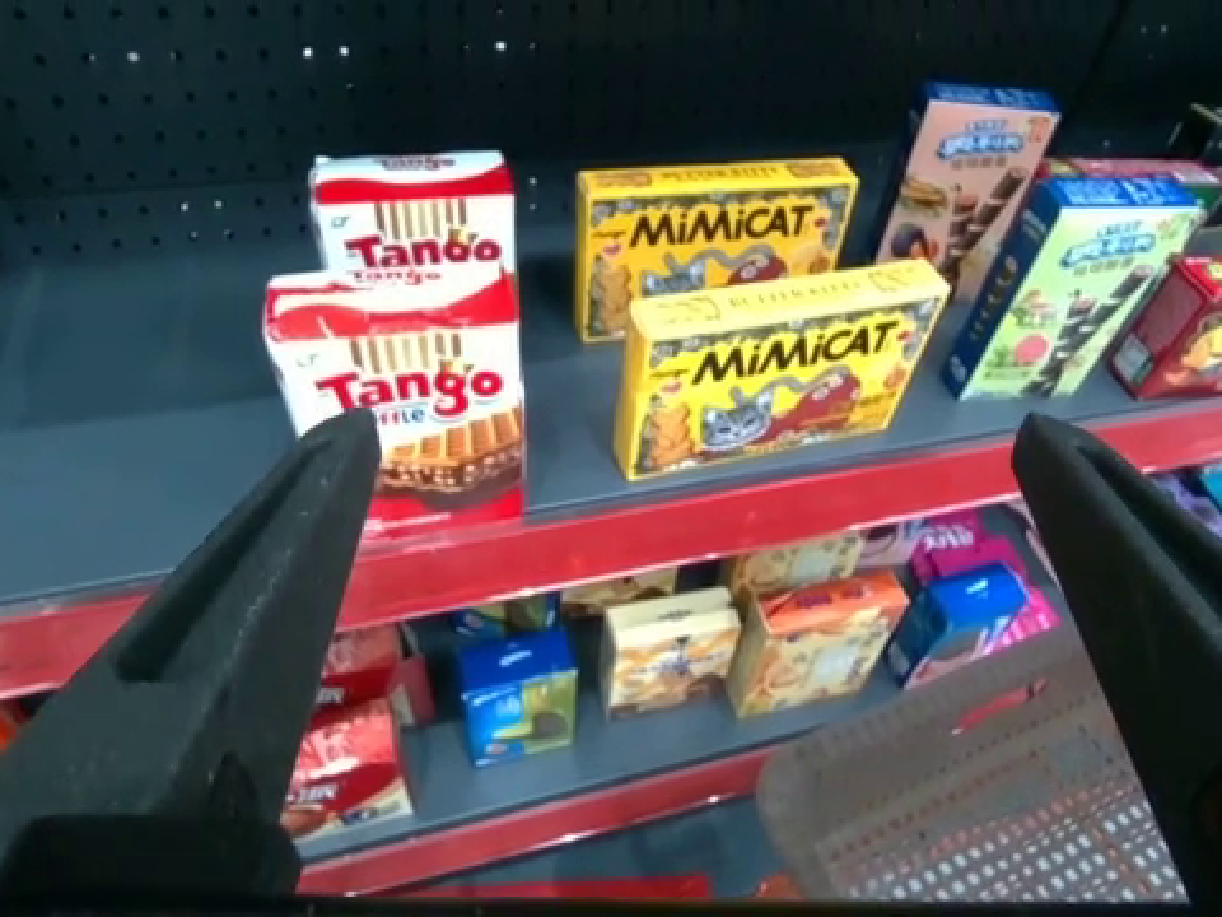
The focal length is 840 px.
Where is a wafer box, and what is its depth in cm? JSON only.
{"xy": [1101, 230], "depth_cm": 45.8}
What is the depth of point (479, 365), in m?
0.37
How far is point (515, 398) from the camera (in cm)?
38.6
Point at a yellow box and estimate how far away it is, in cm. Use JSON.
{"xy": [688, 227], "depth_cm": 52.1}
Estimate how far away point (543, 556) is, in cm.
46.1
